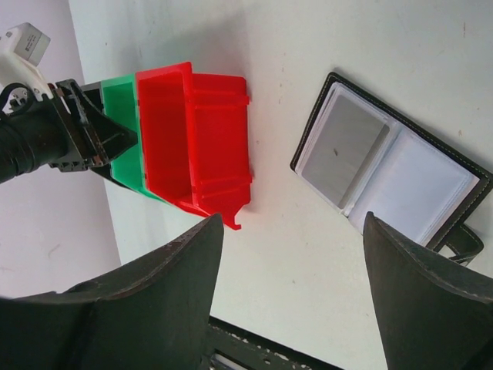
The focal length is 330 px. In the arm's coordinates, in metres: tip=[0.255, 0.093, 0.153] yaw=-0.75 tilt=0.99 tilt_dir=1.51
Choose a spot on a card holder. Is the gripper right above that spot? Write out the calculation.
Card holder: pixel (420, 189)
Going straight down, the gripper lands at: (425, 181)
Offset right in the image ≈ -0.004 m
Offset up in the image ≈ -0.006 m
Image right, in the arm's axes = (cos(yaw), sin(yaw)) = (cos(-0.75), sin(-0.75)) = (0.732, -0.682)
Image up, in the arm's axes = (-sin(yaw), cos(yaw)) = (0.682, 0.732)
Move = offset right × image right + offset up × image up = -0.004 × (0.732, -0.682) + (-0.006) × (0.682, 0.732) = (-0.007, -0.002) m
Goal = tip + move = (0.255, 0.093) + (-0.007, -0.002) = (0.248, 0.091) m
Length of the move = √((-0.007)² + (-0.002)²) = 0.007 m
Lined up (within 0.02 m)? 0.007 < 0.02, so yes
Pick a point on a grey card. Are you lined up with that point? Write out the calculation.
Grey card: pixel (343, 150)
Going straight down, the gripper lands at: (425, 181)
Offset right in the image ≈ -0.070 m
Offset up in the image ≈ 0.019 m
Image right, in the arm's axes = (cos(yaw), sin(yaw)) = (cos(-0.75), sin(-0.75)) = (0.732, -0.682)
Image up, in the arm's axes = (-sin(yaw), cos(yaw)) = (0.682, 0.732)
Move = offset right × image right + offset up × image up = -0.070 × (0.732, -0.682) + 0.019 × (0.682, 0.732) = (-0.038, 0.062) m
Goal = tip + move = (0.255, 0.093) + (-0.038, 0.062) = (0.217, 0.155) m
Length of the move = √((-0.038)² + 0.062²) = 0.073 m
Lined up (within 0.02 m)? 0.073 ≥ 0.02, so no
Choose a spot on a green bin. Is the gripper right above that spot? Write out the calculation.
Green bin: pixel (123, 100)
Going straight down, the gripper lands at: (425, 181)
Offset right in the image ≈ -0.426 m
Offset up in the image ≈ 0.073 m
Image right, in the arm's axes = (cos(yaw), sin(yaw)) = (cos(-0.75), sin(-0.75)) = (0.732, -0.682)
Image up, in the arm's axes = (-sin(yaw), cos(yaw)) = (0.682, 0.732)
Move = offset right × image right + offset up × image up = -0.426 × (0.732, -0.682) + 0.073 × (0.682, 0.732) = (-0.262, 0.344) m
Goal = tip + move = (0.255, 0.093) + (-0.262, 0.344) = (-0.007, 0.437) m
Length of the move = √((-0.262)² + 0.344²) = 0.432 m
Lined up (within 0.02 m)? 0.432 ≥ 0.02, so no
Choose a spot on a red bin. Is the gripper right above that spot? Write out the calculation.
Red bin: pixel (197, 139)
Going straight down, the gripper lands at: (425, 181)
Offset right in the image ≈ -0.201 m
Offset up in the image ≈ 0.026 m
Image right, in the arm's axes = (cos(yaw), sin(yaw)) = (cos(-0.75), sin(-0.75)) = (0.732, -0.682)
Image up, in the arm's axes = (-sin(yaw), cos(yaw)) = (0.682, 0.732)
Move = offset right × image right + offset up × image up = -0.201 × (0.732, -0.682) + 0.026 × (0.682, 0.732) = (-0.129, 0.156) m
Goal = tip + move = (0.255, 0.093) + (-0.129, 0.156) = (0.126, 0.249) m
Length of the move = √((-0.129)² + 0.156²) = 0.202 m
Lined up (within 0.02 m)? 0.202 ≥ 0.02, so no
